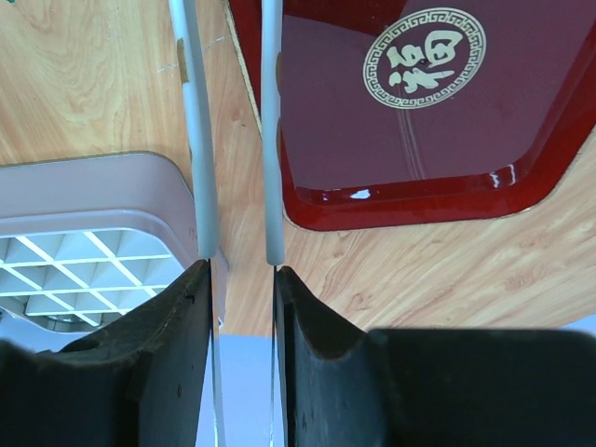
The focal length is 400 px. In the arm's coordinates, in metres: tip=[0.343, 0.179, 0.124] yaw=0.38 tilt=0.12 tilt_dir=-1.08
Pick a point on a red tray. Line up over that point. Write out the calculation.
Red tray: at (447, 95)
Spot straight below the gripper: (244, 85)
Offset right in the image ≈ 0.106 m
Offset up in the image ≈ -0.005 m
Image right, in the arm's axes = (cos(yaw), sin(yaw)) = (cos(0.38), sin(0.38)) = (0.929, 0.371)
Image up, in the arm's axes = (-sin(yaw), cos(yaw)) = (-0.371, 0.929)
Move = offset right · image right + offset up · image up = 0.106 · (0.929, 0.371) + (-0.005) · (-0.371, 0.929) = (0.100, 0.035) m
Goal = tip + move = (0.343, 0.179) + (0.100, 0.035) = (0.443, 0.214) m
Distance to move = √(0.100² + 0.035²) = 0.106 m
Lined up before the move (within 0.02 m)? 0.106 ≥ 0.02, so no
